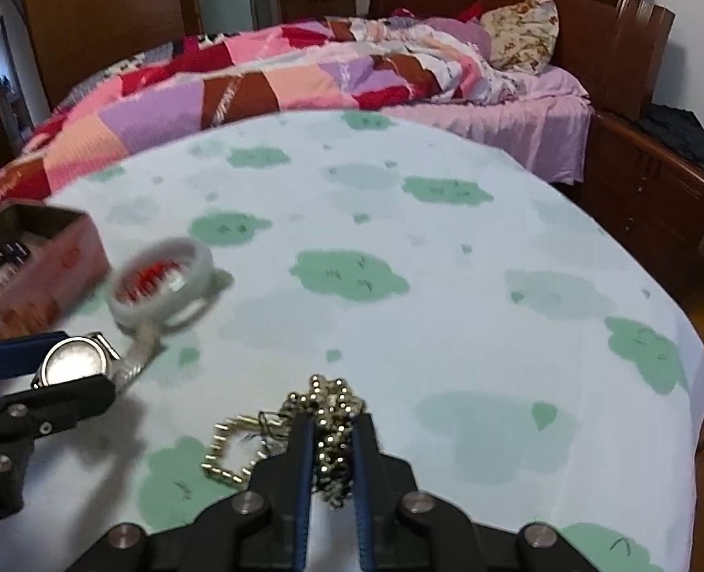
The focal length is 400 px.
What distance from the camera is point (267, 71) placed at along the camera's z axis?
36.03 inches

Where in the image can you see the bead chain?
(325, 440)

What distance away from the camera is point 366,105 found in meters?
0.948

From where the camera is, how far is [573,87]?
45.75 inches

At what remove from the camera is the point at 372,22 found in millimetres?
1483

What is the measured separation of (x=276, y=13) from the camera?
2640mm

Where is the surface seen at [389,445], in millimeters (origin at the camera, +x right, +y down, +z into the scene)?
(15, 63, 150)

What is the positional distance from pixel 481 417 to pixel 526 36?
155.1cm

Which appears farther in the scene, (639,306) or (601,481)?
(639,306)

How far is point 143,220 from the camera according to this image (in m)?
0.307

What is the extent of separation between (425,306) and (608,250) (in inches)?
5.72

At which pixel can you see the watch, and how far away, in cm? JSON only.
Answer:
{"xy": [76, 362], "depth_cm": 14.4}

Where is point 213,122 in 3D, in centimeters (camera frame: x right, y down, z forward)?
(-30.3, -37.5, 81.0)

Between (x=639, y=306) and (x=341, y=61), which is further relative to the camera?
(x=341, y=61)

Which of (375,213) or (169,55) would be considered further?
(169,55)

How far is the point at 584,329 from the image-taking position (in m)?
0.182

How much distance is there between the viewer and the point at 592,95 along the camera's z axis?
1.148m

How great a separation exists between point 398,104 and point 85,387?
1036 mm

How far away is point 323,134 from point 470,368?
30.8cm
